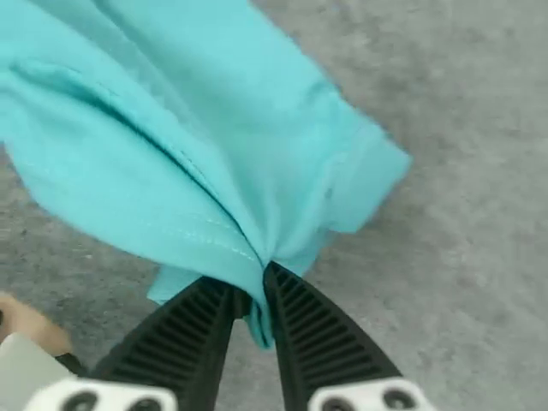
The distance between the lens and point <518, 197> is 28.9 centimetres.
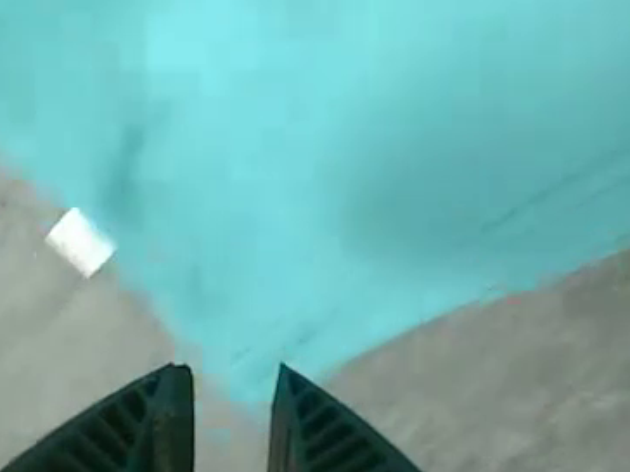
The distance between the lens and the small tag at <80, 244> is 18.4 centimetres.
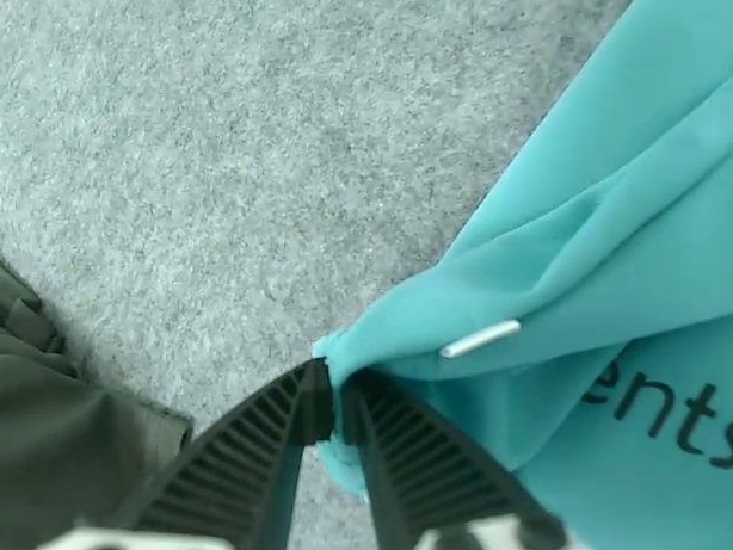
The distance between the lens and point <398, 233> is 18.9 centimetres.
